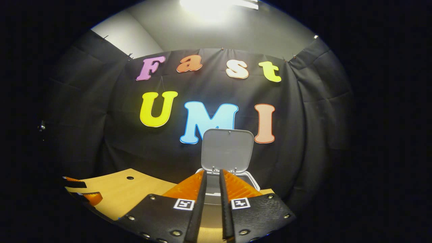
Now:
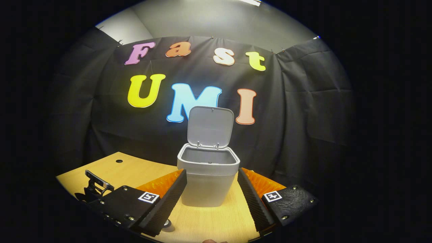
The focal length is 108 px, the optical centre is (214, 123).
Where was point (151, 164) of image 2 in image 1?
[163, 183]
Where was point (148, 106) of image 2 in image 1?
[161, 126]
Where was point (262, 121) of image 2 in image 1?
[282, 137]
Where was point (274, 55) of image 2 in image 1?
[287, 62]
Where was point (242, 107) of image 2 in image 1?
[260, 125]
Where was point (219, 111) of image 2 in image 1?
[236, 133]
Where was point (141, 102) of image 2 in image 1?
[154, 121]
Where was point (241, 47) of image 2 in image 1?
[253, 58]
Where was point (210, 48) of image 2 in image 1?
[222, 60]
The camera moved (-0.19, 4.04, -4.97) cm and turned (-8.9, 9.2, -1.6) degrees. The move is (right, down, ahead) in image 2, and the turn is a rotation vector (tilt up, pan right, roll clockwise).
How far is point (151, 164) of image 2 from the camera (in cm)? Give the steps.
In image 1: (163, 183)
Lens distortion: too large to triangulate
Depth by eye ≈ 63.0 cm
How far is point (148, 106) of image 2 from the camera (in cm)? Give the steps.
In image 1: (161, 126)
Lens distortion: too large to triangulate
Depth by eye ≈ 67.1 cm
